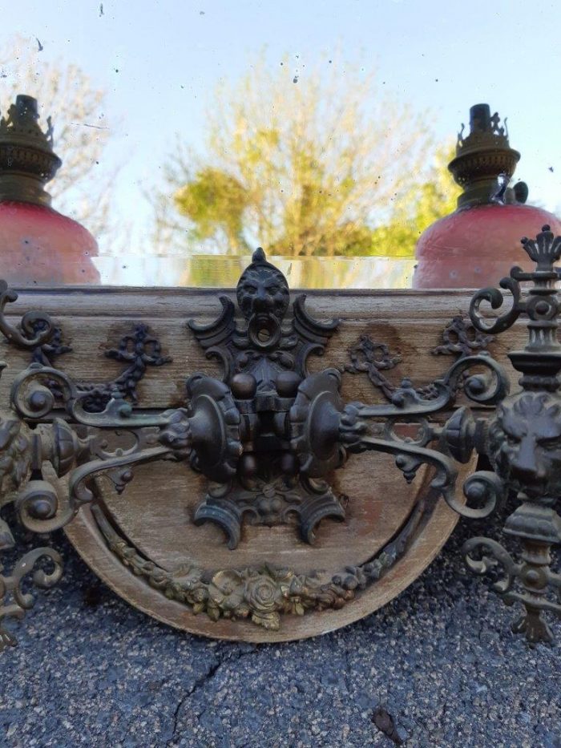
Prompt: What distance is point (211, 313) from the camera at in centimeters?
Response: Point (211, 313) sits about 59.0 cm away.

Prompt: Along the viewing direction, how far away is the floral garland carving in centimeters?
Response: Close to 58.1 cm.

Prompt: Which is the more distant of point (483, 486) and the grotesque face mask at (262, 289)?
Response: The grotesque face mask at (262, 289) is further away.

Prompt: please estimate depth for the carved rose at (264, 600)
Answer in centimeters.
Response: The carved rose at (264, 600) sits about 57.4 cm away.

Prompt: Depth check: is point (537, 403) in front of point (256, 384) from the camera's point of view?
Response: yes

